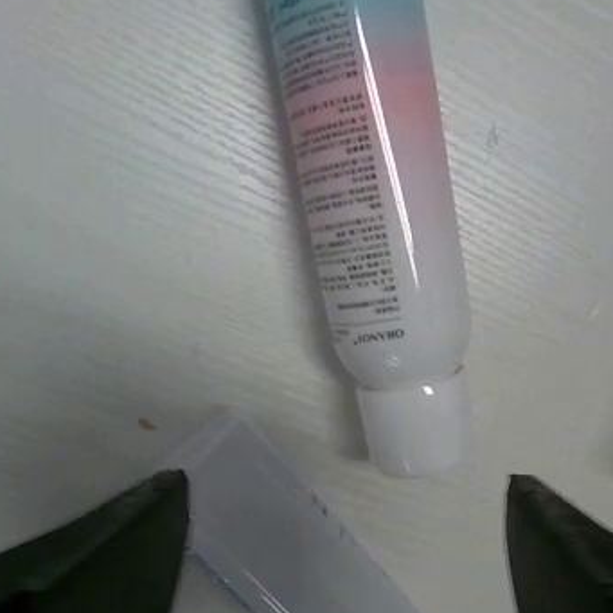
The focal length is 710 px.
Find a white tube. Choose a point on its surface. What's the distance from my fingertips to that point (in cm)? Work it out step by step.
Where the fingertips would meet: pixel (344, 489), depth ≈ 14.9 cm
White tube: pixel (349, 29), depth ≈ 18.2 cm
Forward = object depth − fingertip depth = 18.2 − 14.9 = 3.3 cm
Right of the fingertips ≈ 0.0 cm
Down from the fingertips ≈ -11.6 cm
Distance = √(forward² + right² + down²) = √(3.3² + 0.0² + (-11.6)²) = 12.1 cm
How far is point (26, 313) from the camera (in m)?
0.222
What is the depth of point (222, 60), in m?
0.217
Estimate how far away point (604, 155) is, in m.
0.250
